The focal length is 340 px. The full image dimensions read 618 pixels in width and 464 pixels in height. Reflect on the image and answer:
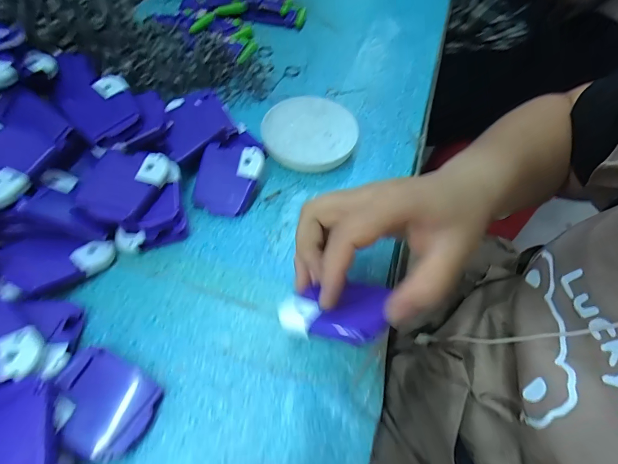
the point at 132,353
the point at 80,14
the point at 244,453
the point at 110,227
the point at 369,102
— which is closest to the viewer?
the point at 244,453

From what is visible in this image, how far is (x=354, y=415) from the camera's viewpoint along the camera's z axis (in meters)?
0.22

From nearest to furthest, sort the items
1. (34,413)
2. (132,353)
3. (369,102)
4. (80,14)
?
1. (34,413)
2. (132,353)
3. (80,14)
4. (369,102)

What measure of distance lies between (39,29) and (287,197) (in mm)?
252

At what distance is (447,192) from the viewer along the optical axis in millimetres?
206

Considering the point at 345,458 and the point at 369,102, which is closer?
the point at 345,458

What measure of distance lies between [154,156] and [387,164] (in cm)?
21.1

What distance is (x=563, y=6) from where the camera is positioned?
560 mm

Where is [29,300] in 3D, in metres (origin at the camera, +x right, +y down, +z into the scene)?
(-0.186, 0.046, 0.227)

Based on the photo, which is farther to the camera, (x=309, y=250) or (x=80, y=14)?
(x=80, y=14)

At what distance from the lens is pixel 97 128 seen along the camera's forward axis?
273 mm

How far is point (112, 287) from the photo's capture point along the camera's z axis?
9.97 inches

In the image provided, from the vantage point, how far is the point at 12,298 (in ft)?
0.76

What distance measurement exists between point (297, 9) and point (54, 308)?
1.467ft

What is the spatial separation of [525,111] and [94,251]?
391 millimetres

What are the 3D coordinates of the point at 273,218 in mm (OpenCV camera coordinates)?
(-31, -11, 296)

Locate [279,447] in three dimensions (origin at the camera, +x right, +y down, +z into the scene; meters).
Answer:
(-0.018, 0.131, 0.208)

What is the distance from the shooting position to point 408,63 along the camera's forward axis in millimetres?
425

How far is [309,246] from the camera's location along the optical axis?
0.20 meters

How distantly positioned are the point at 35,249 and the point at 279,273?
0.17 meters

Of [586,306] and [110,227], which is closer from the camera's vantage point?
[586,306]

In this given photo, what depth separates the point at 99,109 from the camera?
0.923 feet

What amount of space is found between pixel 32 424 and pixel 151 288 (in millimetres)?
101
